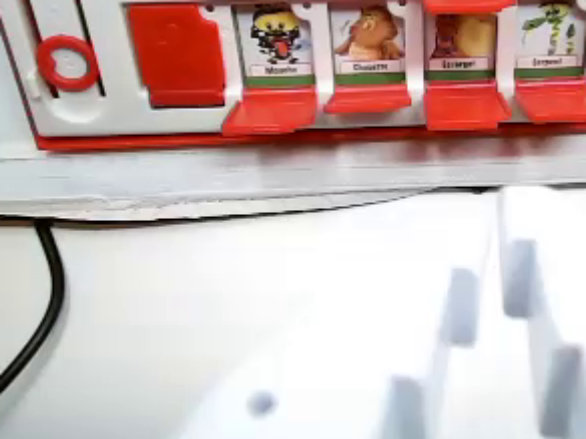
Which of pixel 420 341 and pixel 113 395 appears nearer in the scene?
pixel 420 341

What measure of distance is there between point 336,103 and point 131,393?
0.408ft

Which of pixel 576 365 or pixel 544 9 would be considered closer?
pixel 576 365

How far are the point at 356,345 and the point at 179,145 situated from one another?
203 mm

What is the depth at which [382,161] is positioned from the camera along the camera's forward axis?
0.256 metres

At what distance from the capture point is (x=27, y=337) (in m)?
0.276

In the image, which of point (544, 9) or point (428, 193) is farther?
point (428, 193)

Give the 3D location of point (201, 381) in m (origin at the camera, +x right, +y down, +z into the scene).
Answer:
(-0.031, 0.056, 0.262)

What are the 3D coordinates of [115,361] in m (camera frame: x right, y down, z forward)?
(-0.061, 0.049, 0.269)

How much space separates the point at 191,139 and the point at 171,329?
6.9 centimetres

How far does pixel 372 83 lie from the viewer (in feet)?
0.808

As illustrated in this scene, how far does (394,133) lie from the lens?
0.253 meters

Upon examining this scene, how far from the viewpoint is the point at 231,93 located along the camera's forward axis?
24.9cm

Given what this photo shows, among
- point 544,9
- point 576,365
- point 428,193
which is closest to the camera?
point 576,365

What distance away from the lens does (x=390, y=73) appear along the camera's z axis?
244mm

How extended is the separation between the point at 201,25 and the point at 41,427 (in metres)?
0.149

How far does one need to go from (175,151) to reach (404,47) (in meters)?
0.094

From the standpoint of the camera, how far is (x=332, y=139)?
0.258m

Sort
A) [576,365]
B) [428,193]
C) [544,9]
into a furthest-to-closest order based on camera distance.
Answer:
[428,193] → [544,9] → [576,365]

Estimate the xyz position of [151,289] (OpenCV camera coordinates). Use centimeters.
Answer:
(-5.0, 2.5, 27.3)

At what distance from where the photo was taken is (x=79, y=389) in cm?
26.9

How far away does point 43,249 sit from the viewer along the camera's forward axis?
0.283 metres

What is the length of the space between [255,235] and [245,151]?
0.106 ft
